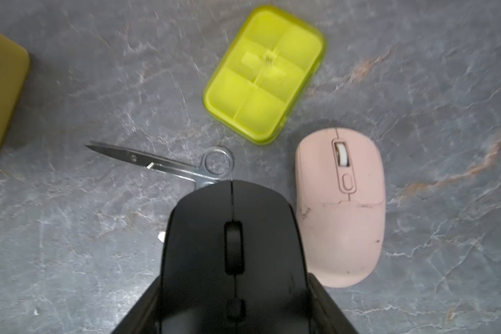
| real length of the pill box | 10cm. |
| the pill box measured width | 7cm. |
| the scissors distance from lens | 19cm. |
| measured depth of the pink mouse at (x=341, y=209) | 14cm. |
